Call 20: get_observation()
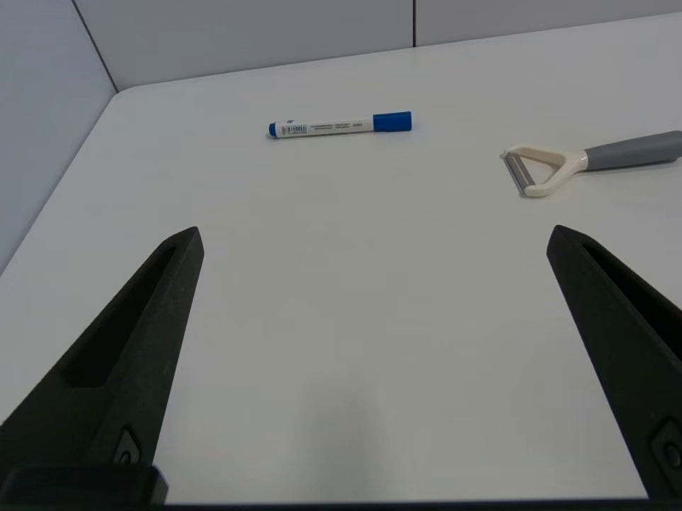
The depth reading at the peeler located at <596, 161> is fifteen inches.
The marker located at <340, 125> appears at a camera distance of eighteen inches.
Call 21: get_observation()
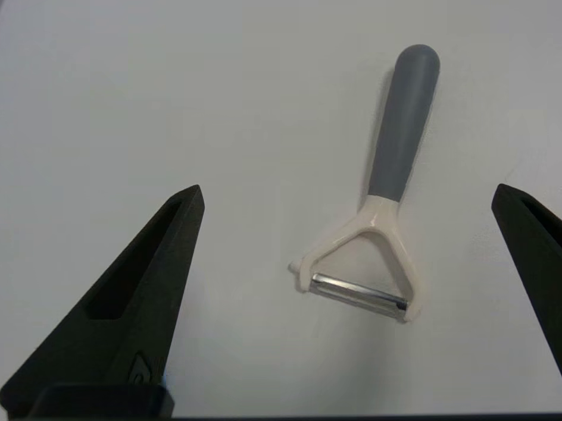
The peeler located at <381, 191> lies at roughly eight inches from the camera.
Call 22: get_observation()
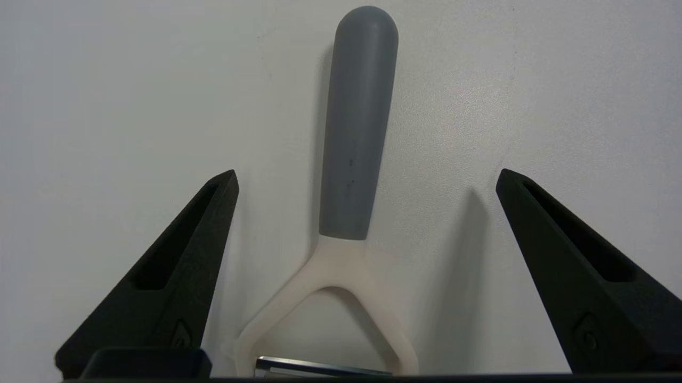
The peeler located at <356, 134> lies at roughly five inches from the camera.
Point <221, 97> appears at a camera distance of six inches.
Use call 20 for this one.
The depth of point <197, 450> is ten inches.
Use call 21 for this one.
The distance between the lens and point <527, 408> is seven inches.
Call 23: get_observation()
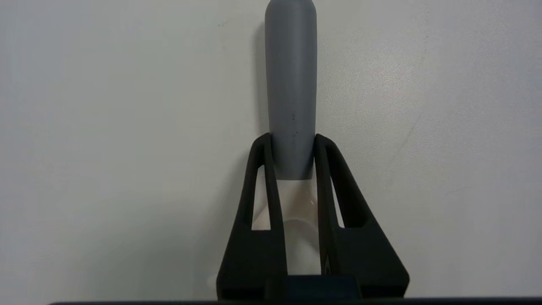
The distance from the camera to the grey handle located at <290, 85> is five inches.
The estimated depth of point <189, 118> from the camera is six inches.
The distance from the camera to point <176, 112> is six inches.
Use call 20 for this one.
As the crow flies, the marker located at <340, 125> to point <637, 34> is sixteen inches.
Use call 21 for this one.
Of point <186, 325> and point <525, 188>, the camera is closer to point <525, 188>.
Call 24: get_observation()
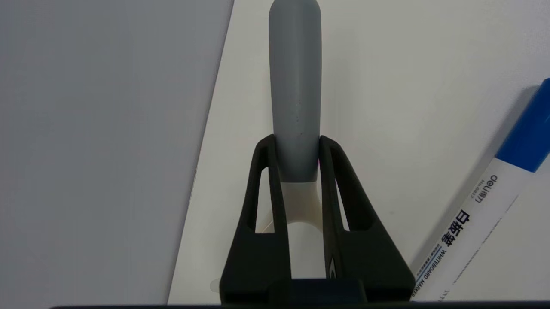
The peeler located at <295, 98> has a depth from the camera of five inches.
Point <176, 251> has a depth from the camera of eleven inches.
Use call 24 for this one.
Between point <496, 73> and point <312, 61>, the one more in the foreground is point <312, 61>.
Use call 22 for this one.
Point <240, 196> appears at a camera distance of six inches.
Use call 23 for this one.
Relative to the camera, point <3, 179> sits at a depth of six inches.
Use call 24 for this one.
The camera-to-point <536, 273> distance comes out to five inches.
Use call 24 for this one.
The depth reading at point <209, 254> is ten inches.
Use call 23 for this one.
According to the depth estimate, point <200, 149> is six inches from the camera.
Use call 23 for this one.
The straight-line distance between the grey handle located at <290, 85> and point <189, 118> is two inches.
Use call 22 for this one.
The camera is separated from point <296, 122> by six inches.
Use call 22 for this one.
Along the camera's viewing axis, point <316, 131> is six inches out.
